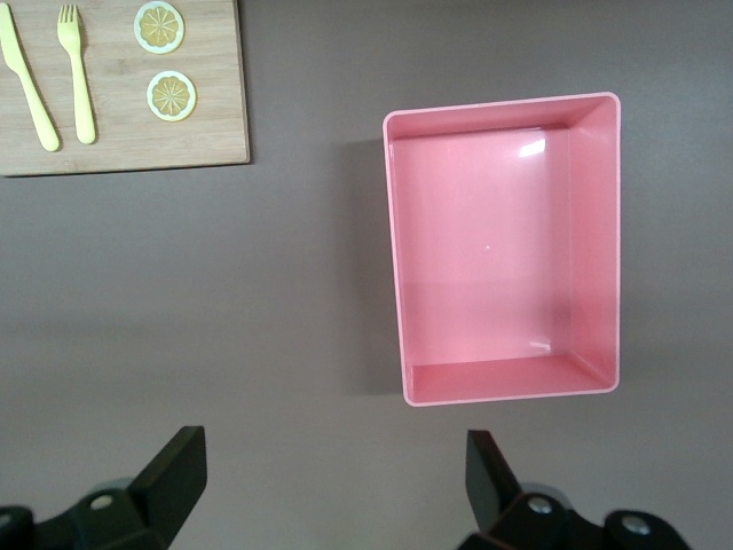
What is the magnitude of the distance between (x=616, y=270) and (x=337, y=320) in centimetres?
33.2

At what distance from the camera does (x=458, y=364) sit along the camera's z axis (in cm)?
58.2

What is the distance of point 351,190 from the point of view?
0.559m

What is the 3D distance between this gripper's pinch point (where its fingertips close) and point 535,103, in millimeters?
400

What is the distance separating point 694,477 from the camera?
602 mm

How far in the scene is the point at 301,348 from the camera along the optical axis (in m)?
0.593

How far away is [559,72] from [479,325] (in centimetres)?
32.5

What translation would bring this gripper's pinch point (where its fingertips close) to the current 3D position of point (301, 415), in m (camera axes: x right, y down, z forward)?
(-0.082, 0.130, 0.443)

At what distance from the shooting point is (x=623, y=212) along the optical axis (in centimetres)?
55.2

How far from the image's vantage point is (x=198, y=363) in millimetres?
600

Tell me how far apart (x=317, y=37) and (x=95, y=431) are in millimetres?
608

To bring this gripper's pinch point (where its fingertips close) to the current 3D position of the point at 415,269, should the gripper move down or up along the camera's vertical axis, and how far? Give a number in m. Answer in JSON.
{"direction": "up", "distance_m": 0.069}

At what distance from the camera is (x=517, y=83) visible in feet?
1.747

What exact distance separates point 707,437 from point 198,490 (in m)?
0.696

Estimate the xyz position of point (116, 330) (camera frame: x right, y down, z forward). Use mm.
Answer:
(-343, 73, 596)

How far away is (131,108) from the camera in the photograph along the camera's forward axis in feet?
1.771

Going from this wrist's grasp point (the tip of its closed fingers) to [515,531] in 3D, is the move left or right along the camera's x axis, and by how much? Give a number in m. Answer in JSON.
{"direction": "right", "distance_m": 0.043}

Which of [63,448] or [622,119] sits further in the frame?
[63,448]

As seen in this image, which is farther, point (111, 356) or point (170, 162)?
point (111, 356)

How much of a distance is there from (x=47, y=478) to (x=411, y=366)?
550 mm

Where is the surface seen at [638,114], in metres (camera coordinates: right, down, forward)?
(0.327, -0.198, 0.533)

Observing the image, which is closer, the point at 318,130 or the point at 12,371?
the point at 318,130

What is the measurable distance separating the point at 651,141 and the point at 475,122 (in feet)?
0.748

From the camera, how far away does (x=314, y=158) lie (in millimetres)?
554

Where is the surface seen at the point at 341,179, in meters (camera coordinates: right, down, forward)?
(-0.035, -0.122, 0.557)
